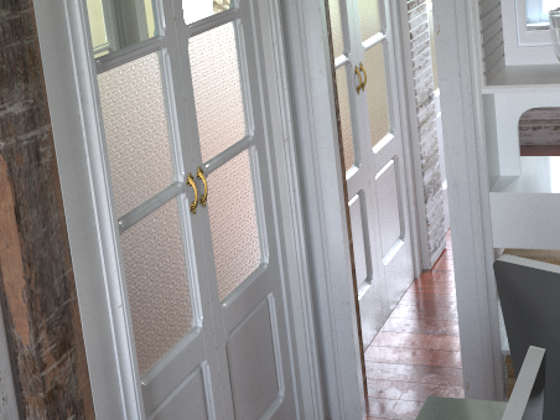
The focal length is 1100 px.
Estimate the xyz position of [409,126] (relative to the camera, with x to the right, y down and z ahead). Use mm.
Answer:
(605, -389, 5138)

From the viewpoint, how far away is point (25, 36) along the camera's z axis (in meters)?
2.28

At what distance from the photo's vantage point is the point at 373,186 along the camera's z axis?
467cm

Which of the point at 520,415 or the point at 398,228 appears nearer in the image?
the point at 520,415

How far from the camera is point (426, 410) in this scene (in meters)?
2.51

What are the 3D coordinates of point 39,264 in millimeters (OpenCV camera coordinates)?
(-515, 115, 2358)

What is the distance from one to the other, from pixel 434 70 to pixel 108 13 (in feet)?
10.6

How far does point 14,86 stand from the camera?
2253 millimetres

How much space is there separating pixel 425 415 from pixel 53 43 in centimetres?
116

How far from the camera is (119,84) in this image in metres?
2.76

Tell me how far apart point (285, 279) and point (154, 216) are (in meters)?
0.90

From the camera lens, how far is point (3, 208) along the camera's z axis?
7.47ft

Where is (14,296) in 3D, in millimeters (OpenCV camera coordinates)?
(-561, 181, 2337)

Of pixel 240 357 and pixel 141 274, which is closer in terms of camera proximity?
pixel 141 274

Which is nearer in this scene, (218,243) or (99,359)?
(99,359)

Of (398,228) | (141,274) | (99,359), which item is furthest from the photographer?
(398,228)

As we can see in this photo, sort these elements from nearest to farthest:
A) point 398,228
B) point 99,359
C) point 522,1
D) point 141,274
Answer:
point 99,359
point 141,274
point 522,1
point 398,228

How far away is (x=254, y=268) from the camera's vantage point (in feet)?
11.7

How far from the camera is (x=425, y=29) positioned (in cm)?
526

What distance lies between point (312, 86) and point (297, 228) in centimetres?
48

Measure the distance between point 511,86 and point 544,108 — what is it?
3.92 m

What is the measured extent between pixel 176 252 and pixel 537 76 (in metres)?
1.32

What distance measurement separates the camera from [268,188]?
143 inches
